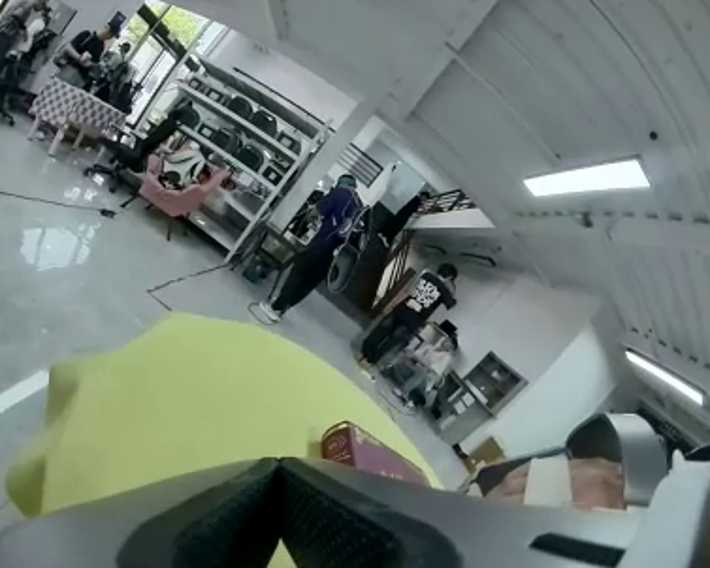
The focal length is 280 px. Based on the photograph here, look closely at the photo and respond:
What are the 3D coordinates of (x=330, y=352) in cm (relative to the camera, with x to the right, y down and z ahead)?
(-25.1, 75.0, 305.2)

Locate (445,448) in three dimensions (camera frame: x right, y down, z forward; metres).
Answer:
(1.220, 1.994, 3.263)

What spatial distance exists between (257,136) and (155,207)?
1422mm

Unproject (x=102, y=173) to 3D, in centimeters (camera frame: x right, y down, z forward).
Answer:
(-268.4, -136.5, 229.6)

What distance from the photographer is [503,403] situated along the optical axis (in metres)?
3.37

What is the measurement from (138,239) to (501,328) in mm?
4851

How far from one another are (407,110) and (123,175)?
3.32 metres

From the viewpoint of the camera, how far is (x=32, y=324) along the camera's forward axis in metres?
0.64

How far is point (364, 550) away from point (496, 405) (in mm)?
4059

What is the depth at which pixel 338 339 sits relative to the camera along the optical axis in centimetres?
371.0

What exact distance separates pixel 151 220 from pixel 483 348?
4.77 metres

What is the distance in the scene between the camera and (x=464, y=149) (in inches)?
136.30

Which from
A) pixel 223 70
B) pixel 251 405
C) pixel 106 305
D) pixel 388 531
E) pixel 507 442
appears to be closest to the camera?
pixel 388 531

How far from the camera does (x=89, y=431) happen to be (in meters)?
0.11

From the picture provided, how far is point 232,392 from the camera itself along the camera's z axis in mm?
267

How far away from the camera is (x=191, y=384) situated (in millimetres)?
227

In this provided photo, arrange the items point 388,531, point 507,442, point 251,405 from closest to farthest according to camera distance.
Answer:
1. point 388,531
2. point 251,405
3. point 507,442

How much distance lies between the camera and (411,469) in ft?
1.06

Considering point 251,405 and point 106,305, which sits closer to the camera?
point 251,405

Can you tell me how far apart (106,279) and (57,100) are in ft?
7.91

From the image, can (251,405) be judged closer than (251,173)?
Yes

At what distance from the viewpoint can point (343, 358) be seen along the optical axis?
10.624 feet

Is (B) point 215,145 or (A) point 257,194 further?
(A) point 257,194
